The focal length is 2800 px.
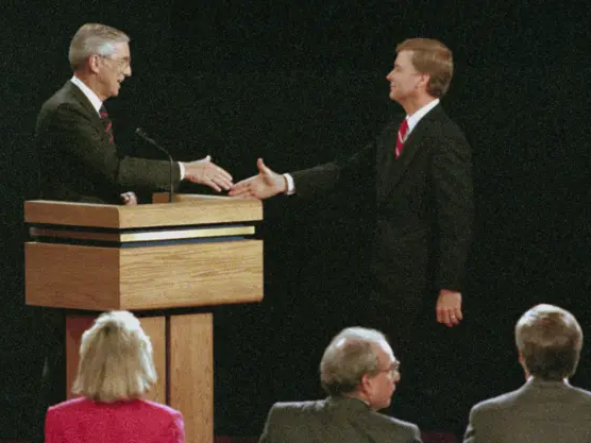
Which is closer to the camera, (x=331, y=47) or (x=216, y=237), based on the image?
(x=216, y=237)

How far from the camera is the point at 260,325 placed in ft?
38.3

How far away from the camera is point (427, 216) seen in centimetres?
1025

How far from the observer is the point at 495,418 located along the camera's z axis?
6.97 m

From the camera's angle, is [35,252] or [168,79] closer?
[35,252]

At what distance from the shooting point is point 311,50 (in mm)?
11274

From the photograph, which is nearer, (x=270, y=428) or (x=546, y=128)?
(x=270, y=428)

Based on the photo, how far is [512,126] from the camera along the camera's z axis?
11.2 meters

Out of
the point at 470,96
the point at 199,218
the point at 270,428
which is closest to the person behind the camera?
the point at 270,428

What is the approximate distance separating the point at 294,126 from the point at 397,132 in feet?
3.46

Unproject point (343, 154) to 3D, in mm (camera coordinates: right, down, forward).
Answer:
(195, -270, 11298)

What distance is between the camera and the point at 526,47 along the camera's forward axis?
1104cm

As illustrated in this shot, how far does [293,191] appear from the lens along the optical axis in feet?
35.7

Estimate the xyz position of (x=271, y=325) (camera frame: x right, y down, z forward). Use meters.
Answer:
(-0.10, 0.43, 11.67)

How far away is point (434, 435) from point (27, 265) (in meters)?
3.26

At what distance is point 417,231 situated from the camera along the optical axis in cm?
1022

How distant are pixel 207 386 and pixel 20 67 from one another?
2674mm

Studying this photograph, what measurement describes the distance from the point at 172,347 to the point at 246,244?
0.41 m

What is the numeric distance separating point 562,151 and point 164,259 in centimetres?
306

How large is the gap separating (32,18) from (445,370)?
221cm

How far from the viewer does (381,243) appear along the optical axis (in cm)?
1035

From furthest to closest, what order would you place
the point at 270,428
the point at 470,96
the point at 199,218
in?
the point at 470,96, the point at 199,218, the point at 270,428

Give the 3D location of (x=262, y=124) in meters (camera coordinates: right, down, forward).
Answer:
(-0.14, -0.39, 11.36)
